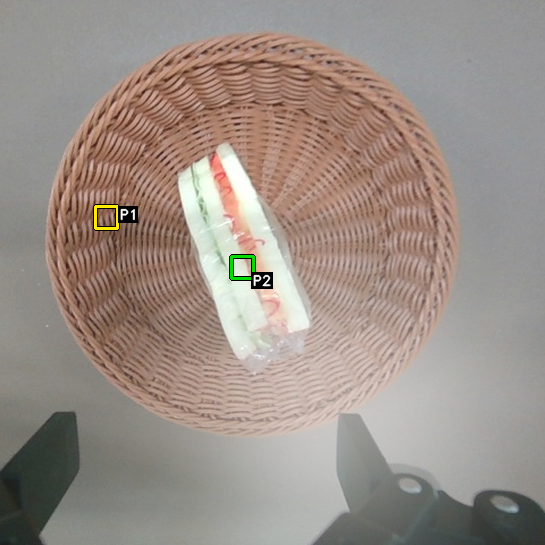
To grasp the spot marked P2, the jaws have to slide right.
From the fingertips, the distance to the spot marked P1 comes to 22.4 centimetres.
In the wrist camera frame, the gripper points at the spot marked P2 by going up.
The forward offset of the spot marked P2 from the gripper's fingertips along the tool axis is 11.1 centimetres.
